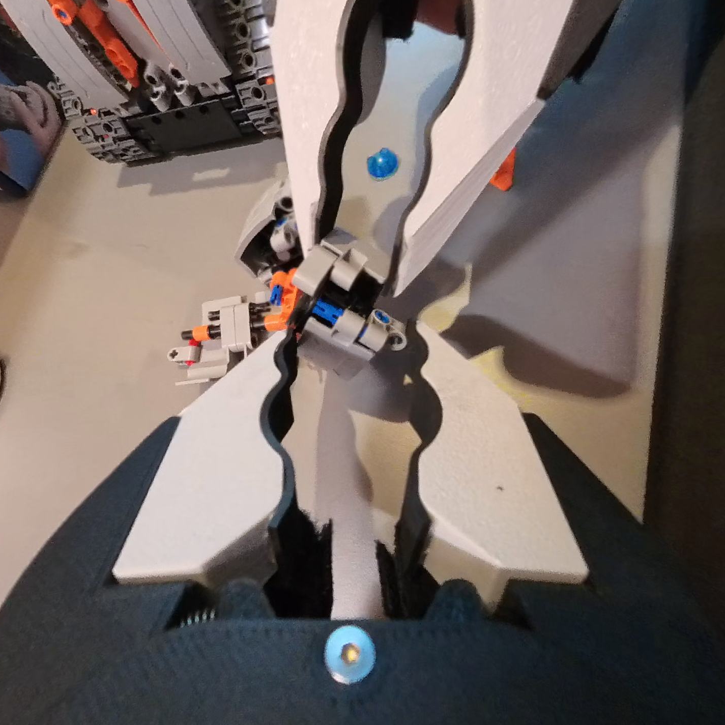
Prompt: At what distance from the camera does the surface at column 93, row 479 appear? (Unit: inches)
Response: 8.2

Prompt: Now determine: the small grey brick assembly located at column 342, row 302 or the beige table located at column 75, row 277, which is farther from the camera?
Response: beige table

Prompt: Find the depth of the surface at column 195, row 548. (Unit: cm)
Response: 6.4

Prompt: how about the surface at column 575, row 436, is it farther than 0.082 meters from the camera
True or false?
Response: True

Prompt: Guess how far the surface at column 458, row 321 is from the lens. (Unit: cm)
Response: 18.0

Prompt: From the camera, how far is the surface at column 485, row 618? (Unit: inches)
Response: 2.5

